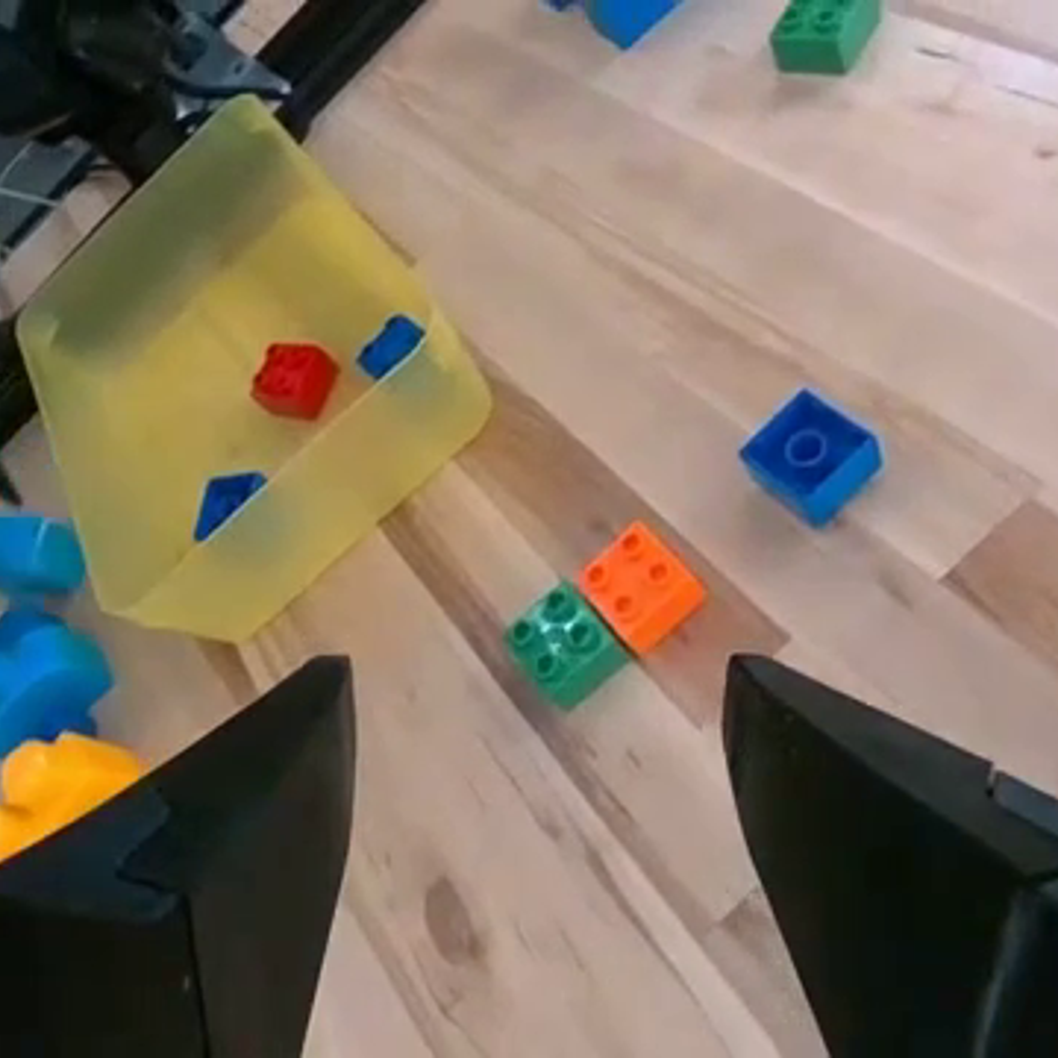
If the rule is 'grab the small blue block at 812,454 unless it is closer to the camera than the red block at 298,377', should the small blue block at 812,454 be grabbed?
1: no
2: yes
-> 1
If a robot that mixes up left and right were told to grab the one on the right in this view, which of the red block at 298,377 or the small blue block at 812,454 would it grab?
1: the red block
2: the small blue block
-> 1
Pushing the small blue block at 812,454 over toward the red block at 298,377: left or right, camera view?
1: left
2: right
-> 1
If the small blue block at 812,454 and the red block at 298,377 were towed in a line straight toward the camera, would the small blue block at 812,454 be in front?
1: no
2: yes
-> 2
